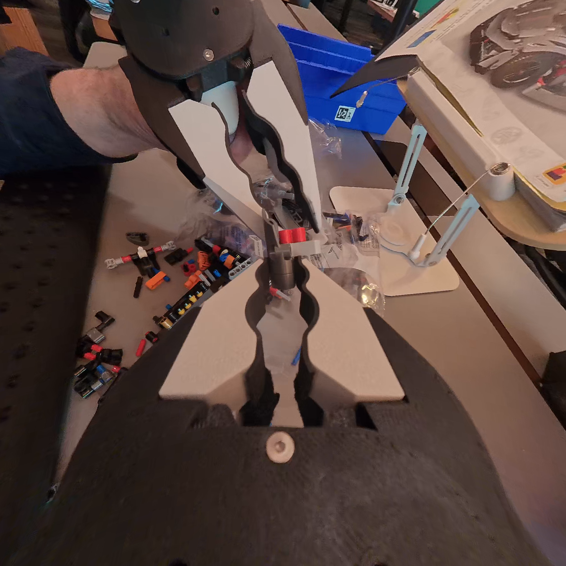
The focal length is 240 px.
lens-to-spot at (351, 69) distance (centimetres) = 62.8
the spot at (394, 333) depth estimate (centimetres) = 8.3
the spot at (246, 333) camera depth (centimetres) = 8.2
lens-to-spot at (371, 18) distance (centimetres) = 342.7
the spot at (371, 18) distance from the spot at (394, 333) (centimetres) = 524.2
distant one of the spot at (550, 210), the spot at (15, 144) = spot at (15, 144)
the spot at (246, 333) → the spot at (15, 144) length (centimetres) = 33.5
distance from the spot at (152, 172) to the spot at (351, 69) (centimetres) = 61.4
